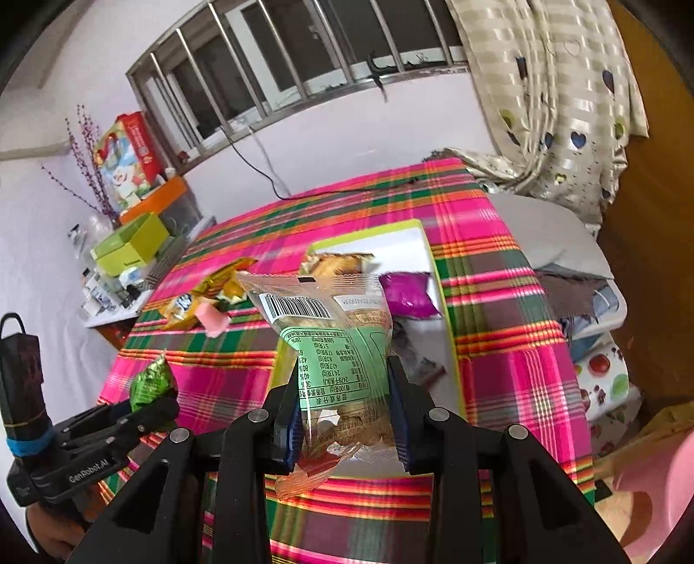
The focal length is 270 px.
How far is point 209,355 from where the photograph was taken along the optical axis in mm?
325

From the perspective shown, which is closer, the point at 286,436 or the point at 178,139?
the point at 286,436

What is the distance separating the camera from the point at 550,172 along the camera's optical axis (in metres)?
0.527

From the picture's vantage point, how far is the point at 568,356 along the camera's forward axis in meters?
0.166

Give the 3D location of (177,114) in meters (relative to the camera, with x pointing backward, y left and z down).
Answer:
(-0.688, 0.644, -0.686)

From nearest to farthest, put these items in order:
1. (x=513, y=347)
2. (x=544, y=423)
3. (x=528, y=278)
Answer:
(x=544, y=423) < (x=513, y=347) < (x=528, y=278)

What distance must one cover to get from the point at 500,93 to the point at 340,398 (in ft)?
2.379

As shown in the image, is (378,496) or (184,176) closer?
(378,496)

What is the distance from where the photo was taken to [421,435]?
0.071 meters

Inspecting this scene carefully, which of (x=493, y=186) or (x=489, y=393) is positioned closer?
(x=489, y=393)

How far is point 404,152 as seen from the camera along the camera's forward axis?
675 millimetres

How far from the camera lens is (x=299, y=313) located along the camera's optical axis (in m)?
0.102

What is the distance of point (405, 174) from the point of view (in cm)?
52.1

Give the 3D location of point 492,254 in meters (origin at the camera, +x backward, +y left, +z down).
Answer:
(-0.279, -0.173, -0.048)

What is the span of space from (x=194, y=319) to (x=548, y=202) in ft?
2.838

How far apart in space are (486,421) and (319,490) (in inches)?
5.51

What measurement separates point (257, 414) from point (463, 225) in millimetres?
349

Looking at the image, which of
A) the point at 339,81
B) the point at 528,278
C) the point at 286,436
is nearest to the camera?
the point at 286,436

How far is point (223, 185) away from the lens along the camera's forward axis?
0.820 metres

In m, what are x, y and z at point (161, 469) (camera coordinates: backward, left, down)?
(-0.047, 0.050, 0.047)

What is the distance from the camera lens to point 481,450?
0.062m

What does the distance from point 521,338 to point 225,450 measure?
234mm

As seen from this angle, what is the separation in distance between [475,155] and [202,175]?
896mm
